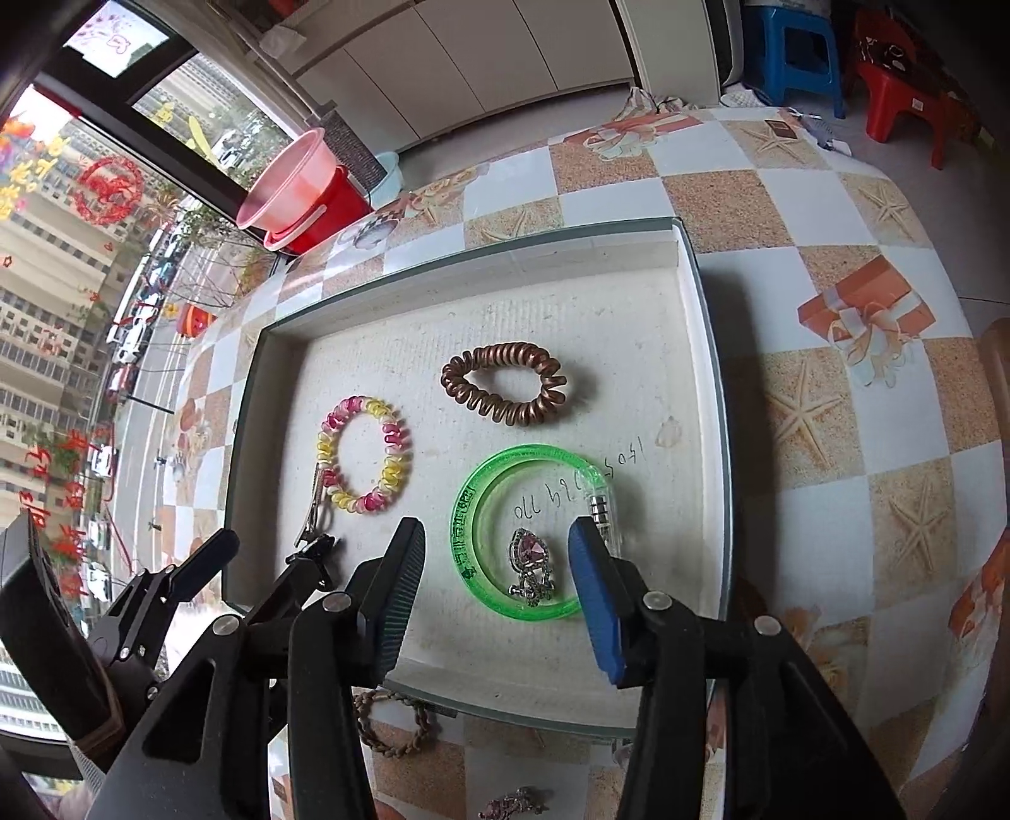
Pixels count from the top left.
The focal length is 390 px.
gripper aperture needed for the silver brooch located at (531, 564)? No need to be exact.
2 centimeters.
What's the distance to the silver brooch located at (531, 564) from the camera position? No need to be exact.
15 centimeters.
